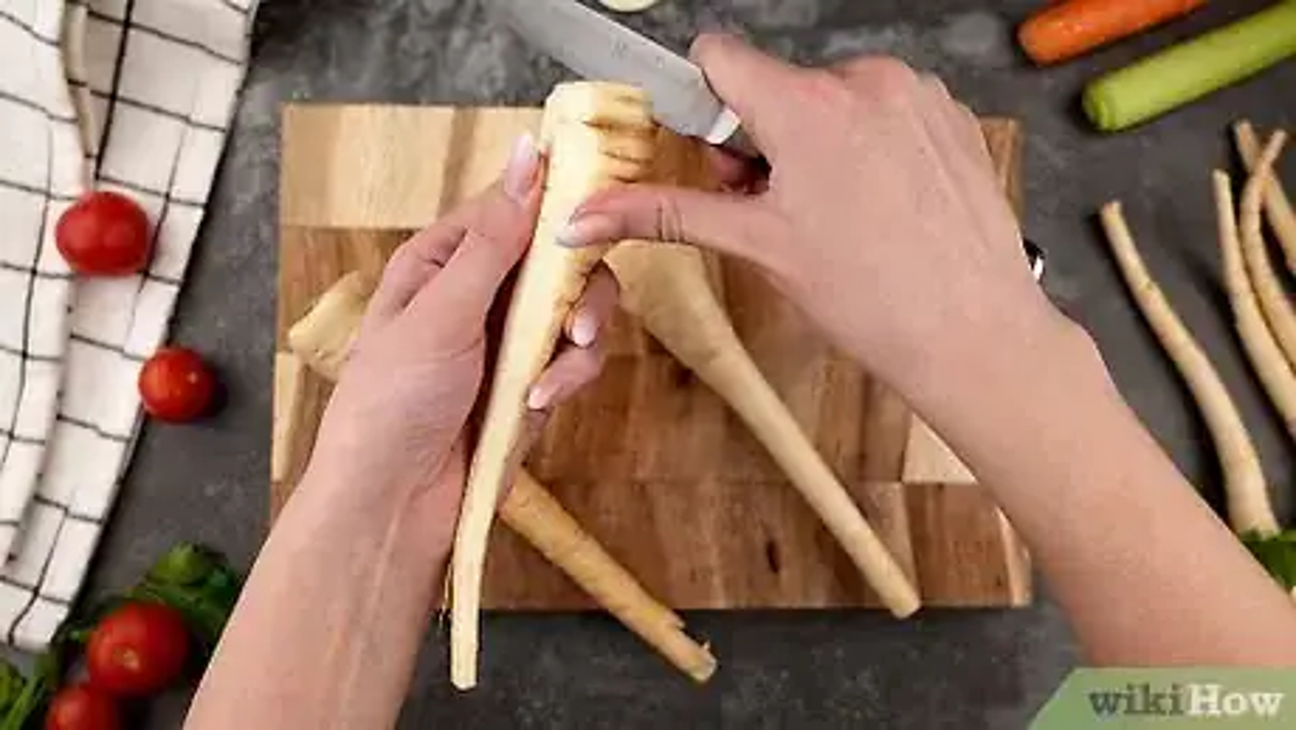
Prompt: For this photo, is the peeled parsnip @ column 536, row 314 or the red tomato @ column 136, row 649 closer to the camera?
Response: Of the two, the peeled parsnip @ column 536, row 314 and the red tomato @ column 136, row 649, the one nearest the camera is the peeled parsnip.

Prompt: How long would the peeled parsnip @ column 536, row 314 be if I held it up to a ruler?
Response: The actual length of the peeled parsnip @ column 536, row 314 is close to 21.5 centimetres.

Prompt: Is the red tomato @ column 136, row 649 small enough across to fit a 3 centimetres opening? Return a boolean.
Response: false

